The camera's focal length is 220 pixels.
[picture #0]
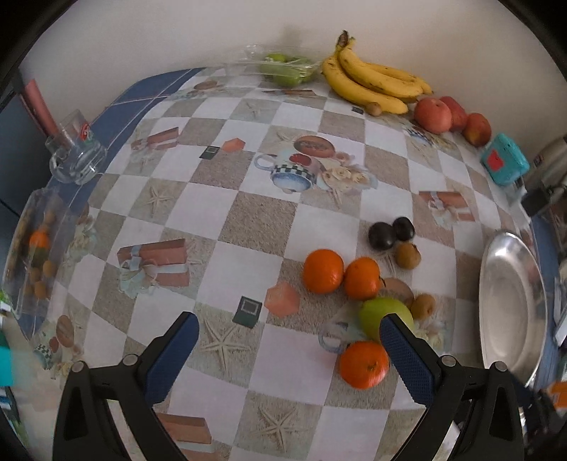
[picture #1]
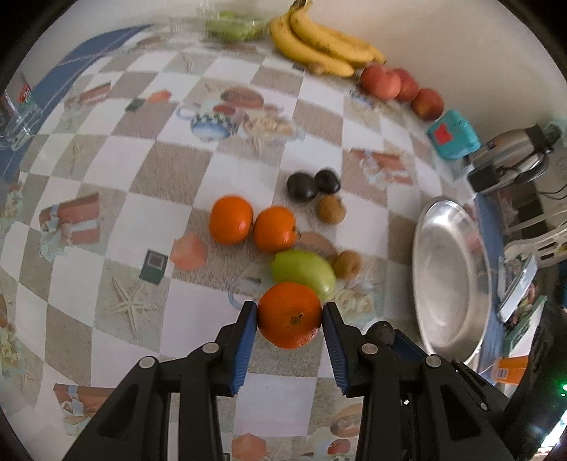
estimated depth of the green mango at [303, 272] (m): 0.148
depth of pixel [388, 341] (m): 0.148
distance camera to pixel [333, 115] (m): 0.244
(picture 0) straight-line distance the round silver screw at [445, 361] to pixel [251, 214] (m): 0.200
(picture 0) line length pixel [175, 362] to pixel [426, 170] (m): 0.344
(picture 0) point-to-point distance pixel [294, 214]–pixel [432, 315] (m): 0.179
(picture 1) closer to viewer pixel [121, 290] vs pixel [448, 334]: pixel [121, 290]
